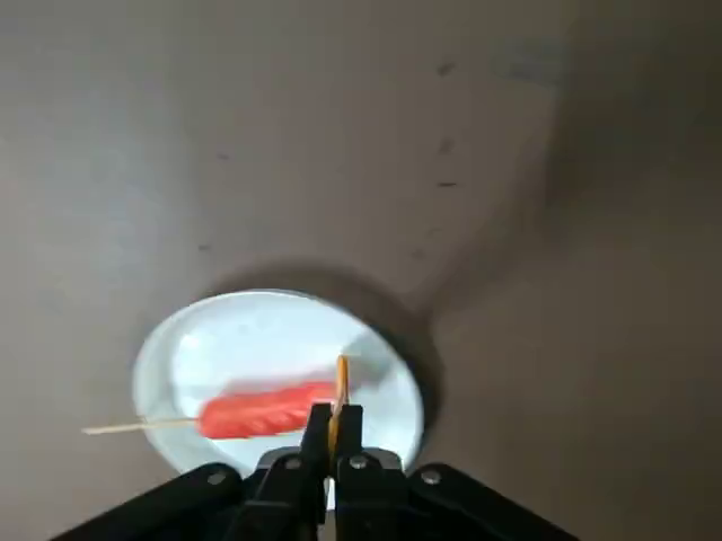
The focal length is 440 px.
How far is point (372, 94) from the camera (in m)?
0.214
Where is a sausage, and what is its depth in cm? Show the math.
Location: (266, 409)
Edge pixels: (263, 391), (270, 436)
Apparent size = √((270 − 263)² + (436 − 391)²) = 46 px
Physical size ≈ 2.8 cm
Distance = focal length × physical size / apparent size = 440 × 2.8 / 46 = 26.8 cm
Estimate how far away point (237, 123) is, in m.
0.225
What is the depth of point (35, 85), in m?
0.224
